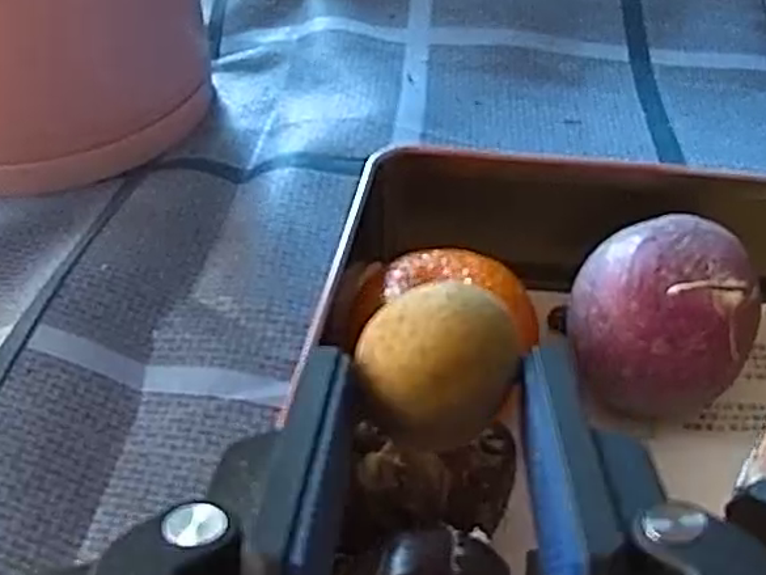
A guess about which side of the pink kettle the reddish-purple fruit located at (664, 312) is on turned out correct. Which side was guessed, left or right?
right

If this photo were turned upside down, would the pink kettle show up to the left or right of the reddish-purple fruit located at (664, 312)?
right

